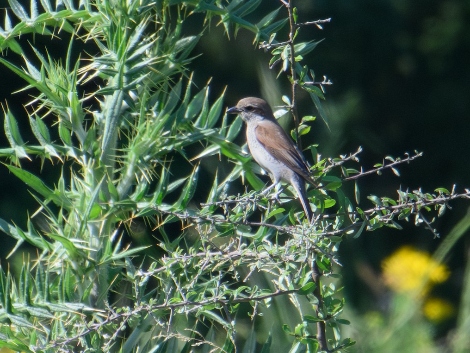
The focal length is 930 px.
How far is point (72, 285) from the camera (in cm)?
86.0
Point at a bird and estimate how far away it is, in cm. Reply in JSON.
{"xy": [275, 148], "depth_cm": 134.0}
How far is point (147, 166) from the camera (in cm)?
87.8
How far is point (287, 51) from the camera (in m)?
0.871
